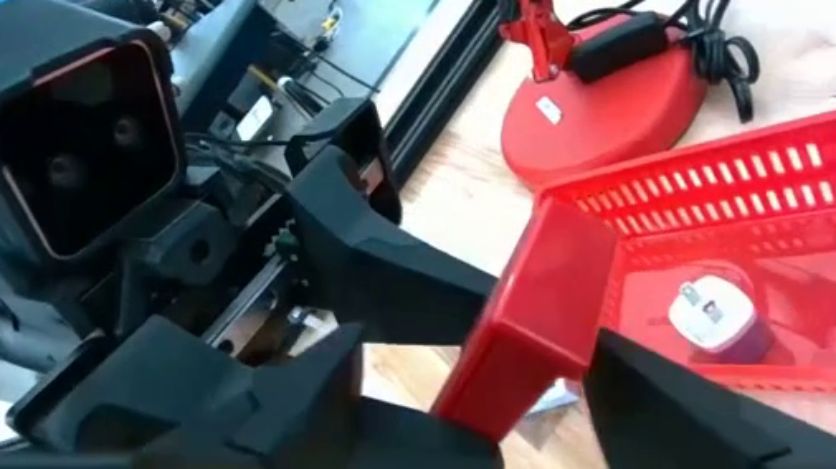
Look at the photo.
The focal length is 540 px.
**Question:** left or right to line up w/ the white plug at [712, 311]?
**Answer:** Right

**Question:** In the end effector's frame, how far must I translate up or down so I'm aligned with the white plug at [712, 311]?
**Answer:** 48 mm down

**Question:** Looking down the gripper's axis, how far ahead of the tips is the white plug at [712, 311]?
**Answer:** 113 mm

